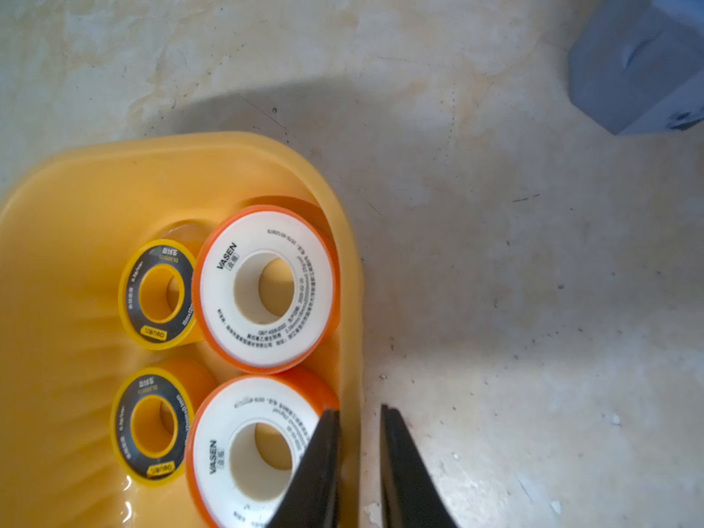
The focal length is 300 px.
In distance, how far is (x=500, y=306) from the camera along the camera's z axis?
0.461 feet

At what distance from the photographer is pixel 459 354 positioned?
14.3 cm

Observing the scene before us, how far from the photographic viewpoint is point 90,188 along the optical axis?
12.9cm

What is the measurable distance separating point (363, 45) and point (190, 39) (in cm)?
11.5

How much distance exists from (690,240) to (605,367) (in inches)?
2.43

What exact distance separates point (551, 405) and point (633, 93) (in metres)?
0.124

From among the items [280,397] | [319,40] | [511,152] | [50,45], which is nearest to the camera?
[280,397]

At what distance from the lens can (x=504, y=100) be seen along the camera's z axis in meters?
0.145

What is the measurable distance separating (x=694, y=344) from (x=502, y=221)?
8.9cm

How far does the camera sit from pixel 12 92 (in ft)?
0.708

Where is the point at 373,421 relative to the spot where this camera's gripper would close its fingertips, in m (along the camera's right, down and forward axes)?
(0.011, 0.024, 0.053)

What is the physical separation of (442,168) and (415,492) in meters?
0.129

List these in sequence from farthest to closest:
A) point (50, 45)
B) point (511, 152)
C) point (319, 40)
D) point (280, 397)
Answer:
1. point (50, 45)
2. point (319, 40)
3. point (511, 152)
4. point (280, 397)

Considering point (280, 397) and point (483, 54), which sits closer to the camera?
point (280, 397)

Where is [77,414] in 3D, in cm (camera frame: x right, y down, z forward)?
(-13.7, 7.0, 14.7)

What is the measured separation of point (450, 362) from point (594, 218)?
0.089 meters

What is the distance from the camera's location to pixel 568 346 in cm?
13.4

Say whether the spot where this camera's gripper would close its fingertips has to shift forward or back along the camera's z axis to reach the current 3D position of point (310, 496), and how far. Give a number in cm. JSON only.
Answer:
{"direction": "back", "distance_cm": 3.5}

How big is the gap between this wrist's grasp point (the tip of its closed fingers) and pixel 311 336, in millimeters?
37

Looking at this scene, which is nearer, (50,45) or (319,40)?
(319,40)

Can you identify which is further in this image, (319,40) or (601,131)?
(319,40)

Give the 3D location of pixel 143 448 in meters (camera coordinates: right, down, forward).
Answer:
(-0.101, 0.083, 0.144)

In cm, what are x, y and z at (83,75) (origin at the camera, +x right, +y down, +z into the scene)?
(-18.8, -12.3, 20.2)

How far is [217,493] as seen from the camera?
0.402 ft

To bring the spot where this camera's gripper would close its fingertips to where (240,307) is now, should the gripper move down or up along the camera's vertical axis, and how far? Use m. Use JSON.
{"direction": "up", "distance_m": 0.031}

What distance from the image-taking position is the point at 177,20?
0.189 metres

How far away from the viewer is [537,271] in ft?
0.454
